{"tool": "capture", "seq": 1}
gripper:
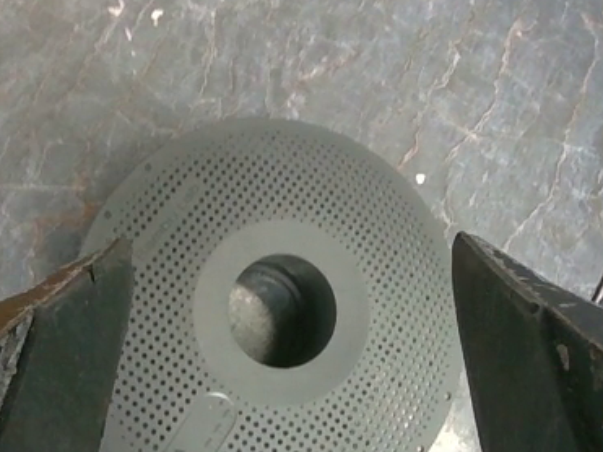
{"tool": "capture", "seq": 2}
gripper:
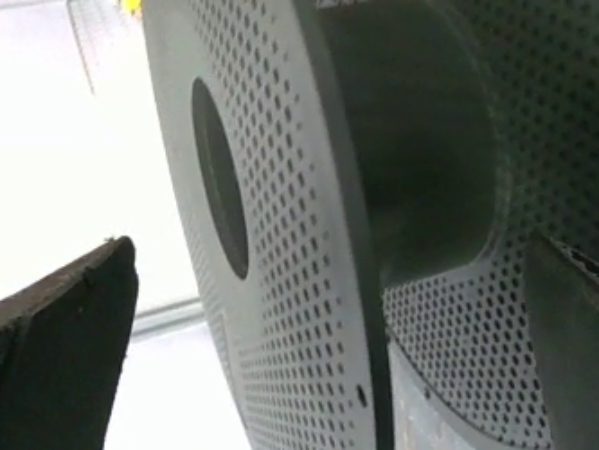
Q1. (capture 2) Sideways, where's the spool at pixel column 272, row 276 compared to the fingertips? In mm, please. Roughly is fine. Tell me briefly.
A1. Looks like 11 mm left.

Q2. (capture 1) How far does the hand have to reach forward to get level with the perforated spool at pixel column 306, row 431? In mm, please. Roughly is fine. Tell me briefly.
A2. 17 mm.

